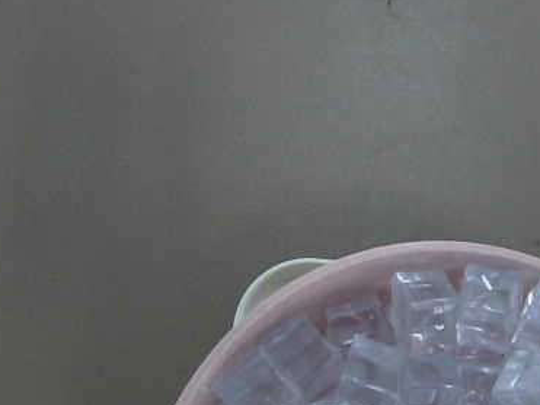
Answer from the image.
How far away from the viewer does the spot at 117,209 sit in centimeters?
roughly 34.1 cm
Guess how far the spot at 332,226 is from the lens. In centimeters, please.
roughly 33.8 cm
Could you check which is nearer to the camera, the spot at 433,372 or the spot at 106,270?
the spot at 433,372
Has the spot at 390,153 got more than 20 cm of space between it and the camera? Yes or no?
yes
Report the point-to-point distance between the spot at 195,142 and the spot at 106,270. In centimeters, please.
roughly 7.9 cm
What's the depth of the spot at 9,322 in this frame in centimeters?
roughly 32.2 cm
